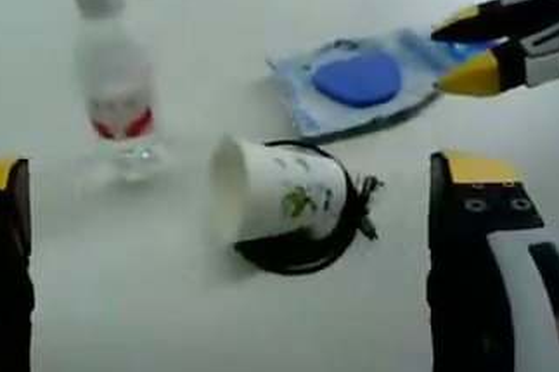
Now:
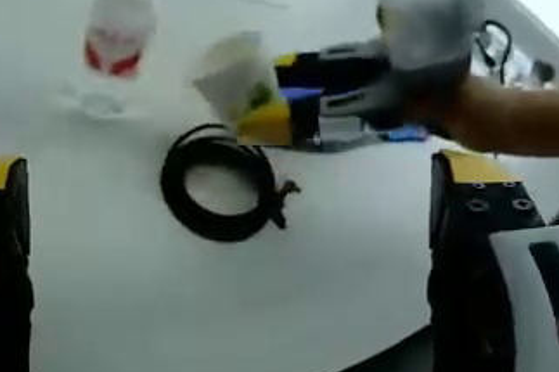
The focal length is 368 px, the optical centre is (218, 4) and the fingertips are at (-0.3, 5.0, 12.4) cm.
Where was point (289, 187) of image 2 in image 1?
[370, 184]
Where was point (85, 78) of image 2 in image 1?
[106, 146]
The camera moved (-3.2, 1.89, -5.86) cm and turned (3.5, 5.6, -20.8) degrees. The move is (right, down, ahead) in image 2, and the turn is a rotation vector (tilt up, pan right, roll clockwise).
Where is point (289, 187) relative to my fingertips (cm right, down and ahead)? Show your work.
Match in image 1: (370, 184)
Lens distortion: too large to triangulate
Depth ≈ 31.1 cm
Right of the camera ≈ 6.7 cm
Down from the camera ≈ 17.2 cm
Offset = (right, down, depth) − fingertips = (6.7, 17.2, 31.1) − (-0.3, 5.0, 12.4) = (7.0, 12.2, 18.7) cm
If I closed now, would that point be between the fingertips? no
